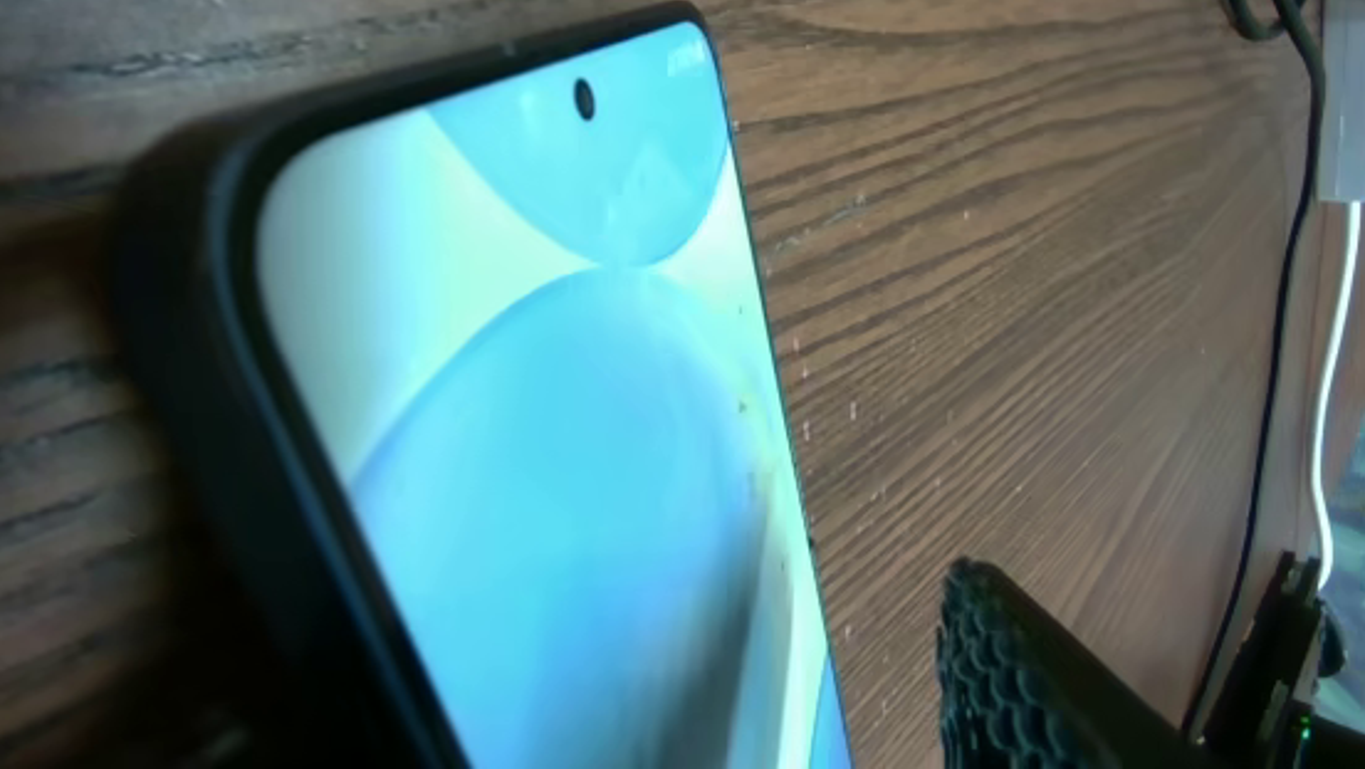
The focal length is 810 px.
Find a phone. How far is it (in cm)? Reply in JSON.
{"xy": [438, 300], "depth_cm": 6.9}
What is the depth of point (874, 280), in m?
0.141
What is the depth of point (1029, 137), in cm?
17.7
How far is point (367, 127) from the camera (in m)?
0.064
